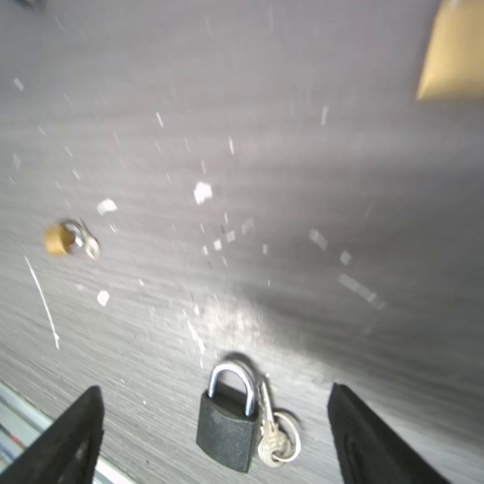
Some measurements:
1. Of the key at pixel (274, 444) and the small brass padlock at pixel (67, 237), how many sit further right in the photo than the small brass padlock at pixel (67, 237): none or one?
One.
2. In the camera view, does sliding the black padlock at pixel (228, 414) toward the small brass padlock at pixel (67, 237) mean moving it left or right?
Left.
